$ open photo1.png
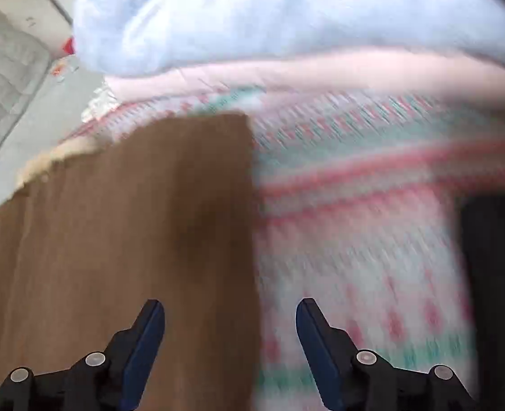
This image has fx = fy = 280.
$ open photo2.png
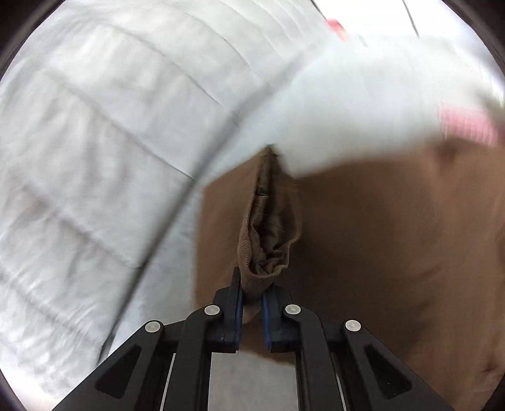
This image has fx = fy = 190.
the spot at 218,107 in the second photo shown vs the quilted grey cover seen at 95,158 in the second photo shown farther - The spot at 218,107 in the second photo shown.
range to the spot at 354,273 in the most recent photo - 4.2 inches.
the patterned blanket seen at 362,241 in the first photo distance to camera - 7.7 inches.
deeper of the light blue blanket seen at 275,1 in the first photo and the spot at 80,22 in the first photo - The spot at 80,22 in the first photo.
